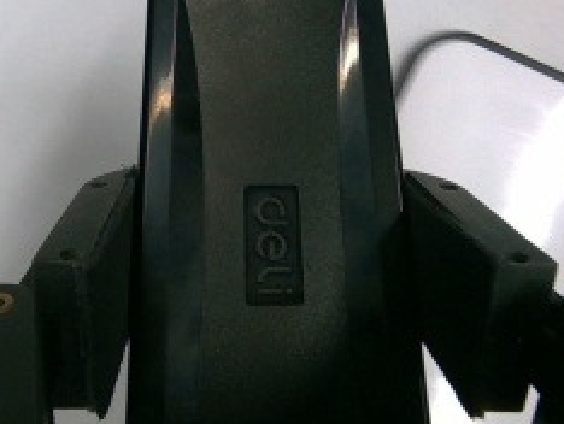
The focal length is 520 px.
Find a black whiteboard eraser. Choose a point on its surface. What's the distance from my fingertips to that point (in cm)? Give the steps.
Where the fingertips would meet: pixel (269, 206), depth ~ 11.2 cm
Black whiteboard eraser: pixel (266, 186), depth ~ 8.2 cm
Ahead = object depth - fingertip depth = 8.2 - 11.2 = -3.0 cm
Right of the fingertips ~ -0.3 cm
Down from the fingertips ~ -0.5 cm
Straight-line distance = sqrt(ahead**2 + right**2 + down**2) = sqrt((-3.0)**2 + (-0.3)**2 + (-0.5)**2) = 3.1 cm
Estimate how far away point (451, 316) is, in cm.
7.4
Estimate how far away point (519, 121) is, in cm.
17.4
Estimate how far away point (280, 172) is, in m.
0.083
